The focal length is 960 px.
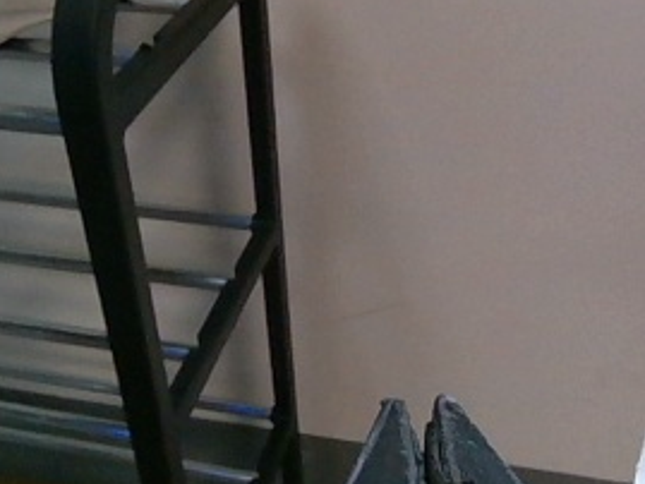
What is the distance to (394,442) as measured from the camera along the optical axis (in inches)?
3.49

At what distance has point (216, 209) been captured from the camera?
2.099 feet

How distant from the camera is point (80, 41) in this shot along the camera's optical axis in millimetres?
327

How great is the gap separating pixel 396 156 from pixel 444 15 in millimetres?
97

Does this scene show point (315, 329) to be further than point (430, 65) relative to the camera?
Yes

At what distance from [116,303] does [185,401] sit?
0.285 ft

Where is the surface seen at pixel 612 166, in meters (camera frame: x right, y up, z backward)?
(0.173, 0.045, -0.564)

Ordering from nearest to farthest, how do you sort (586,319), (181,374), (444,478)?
(444,478)
(181,374)
(586,319)

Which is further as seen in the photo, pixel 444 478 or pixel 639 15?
pixel 639 15

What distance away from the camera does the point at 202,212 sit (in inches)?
25.33

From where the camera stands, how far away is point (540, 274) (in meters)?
0.621

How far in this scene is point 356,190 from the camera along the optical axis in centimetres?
60.6

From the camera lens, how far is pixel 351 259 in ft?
2.099

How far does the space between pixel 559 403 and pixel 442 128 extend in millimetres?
240

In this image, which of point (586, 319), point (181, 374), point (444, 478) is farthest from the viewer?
point (586, 319)

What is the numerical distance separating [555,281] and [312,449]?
0.848ft

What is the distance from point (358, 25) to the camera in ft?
1.775

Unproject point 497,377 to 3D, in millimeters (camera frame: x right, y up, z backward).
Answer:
(125, -96, -683)

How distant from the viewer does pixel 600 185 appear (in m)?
0.574

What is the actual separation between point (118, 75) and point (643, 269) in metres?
0.380

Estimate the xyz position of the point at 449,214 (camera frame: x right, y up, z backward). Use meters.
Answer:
(0.081, 0.018, -0.605)

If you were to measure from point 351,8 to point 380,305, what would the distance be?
217 mm
